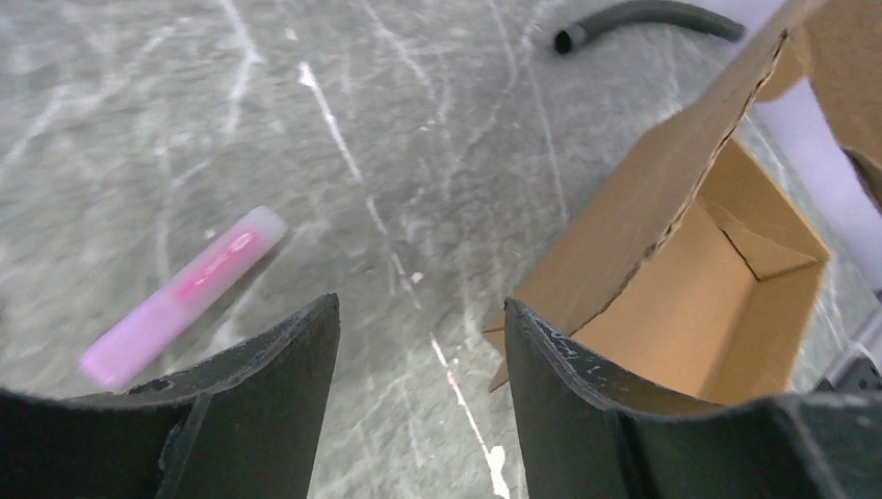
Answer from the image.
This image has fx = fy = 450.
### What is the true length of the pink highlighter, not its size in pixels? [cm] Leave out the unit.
11.8

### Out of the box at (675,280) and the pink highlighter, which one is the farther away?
box

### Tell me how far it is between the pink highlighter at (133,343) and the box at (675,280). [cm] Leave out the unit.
38.1

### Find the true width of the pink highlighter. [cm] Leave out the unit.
2.2

